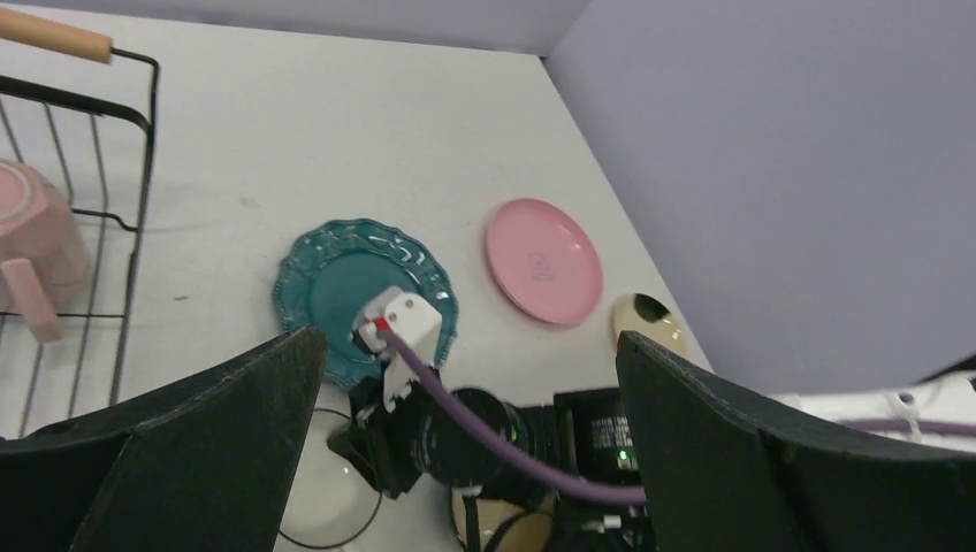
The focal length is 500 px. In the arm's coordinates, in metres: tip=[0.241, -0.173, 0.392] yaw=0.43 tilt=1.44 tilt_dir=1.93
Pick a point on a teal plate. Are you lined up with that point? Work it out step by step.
Teal plate: at (353, 258)
Spot straight below the gripper: (262, 490)
Error right in the picture: about 0.041 m
Error up in the picture: about 0.251 m
Picture right, in the arm's axes = (cos(yaw), sin(yaw)) = (cos(0.43), sin(0.43)) = (0.909, 0.417)
Picture up, in the arm's axes = (-sin(yaw), cos(yaw)) = (-0.417, 0.909)
Move = error right * picture right + error up * picture up = 0.041 * (0.909, 0.417) + 0.251 * (-0.417, 0.909) = (-0.067, 0.245) m
Target = tip + move = (0.241, -0.173) + (-0.067, 0.245) = (0.174, 0.072) m
Length of the move = sqrt((-0.067)^2 + 0.245^2) = 0.254 m
Lined up (within 0.02 m)? 0.254 >= 0.02, so no
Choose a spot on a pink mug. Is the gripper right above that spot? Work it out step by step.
Pink mug: at (45, 261)
Spot straight below the gripper: (262, 490)
Error right in the picture: about -0.189 m
Error up in the picture: about 0.124 m
Picture right, in the arm's axes = (cos(yaw), sin(yaw)) = (cos(0.43), sin(0.43)) = (0.909, 0.417)
Picture up, in the arm's axes = (-sin(yaw), cos(yaw)) = (-0.417, 0.909)
Move = error right * picture right + error up * picture up = -0.189 * (0.909, 0.417) + 0.124 * (-0.417, 0.909) = (-0.224, 0.034) m
Target = tip + move = (0.241, -0.173) + (-0.224, 0.034) = (0.017, -0.139) m
Length of the move = sqrt((-0.224)^2 + 0.034^2) = 0.227 m
Lined up (within 0.02 m)? 0.227 >= 0.02, so no
